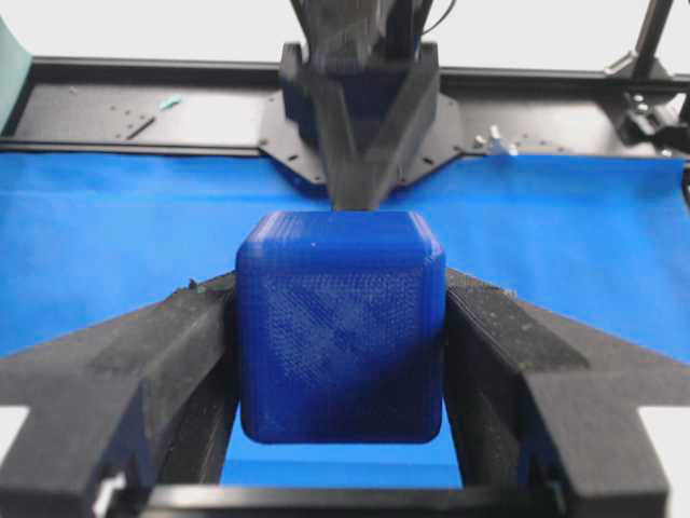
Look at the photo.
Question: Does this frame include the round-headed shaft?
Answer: No

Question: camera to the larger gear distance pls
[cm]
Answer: I can't see the larger gear here.

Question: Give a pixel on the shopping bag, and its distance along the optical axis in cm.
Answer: I don't see the shopping bag anywhere in the frame.

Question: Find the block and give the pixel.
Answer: (340, 341)

